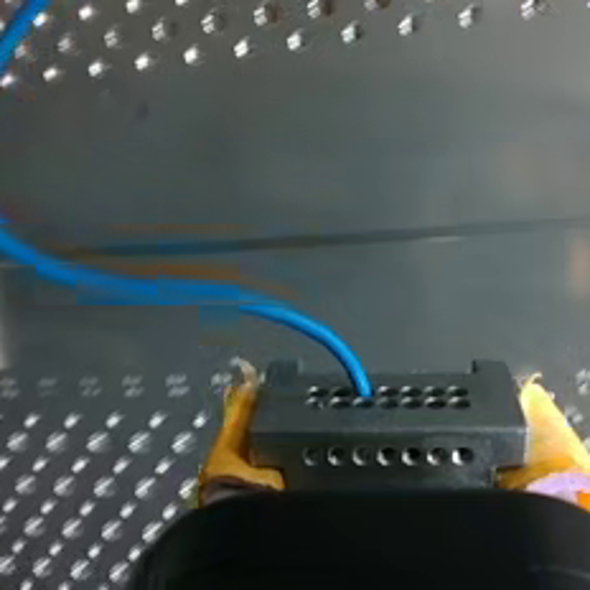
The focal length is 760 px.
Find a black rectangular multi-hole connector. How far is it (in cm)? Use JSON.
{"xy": [433, 433], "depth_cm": 11.1}
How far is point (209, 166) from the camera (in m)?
0.284
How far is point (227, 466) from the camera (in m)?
0.112
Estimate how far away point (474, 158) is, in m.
0.258
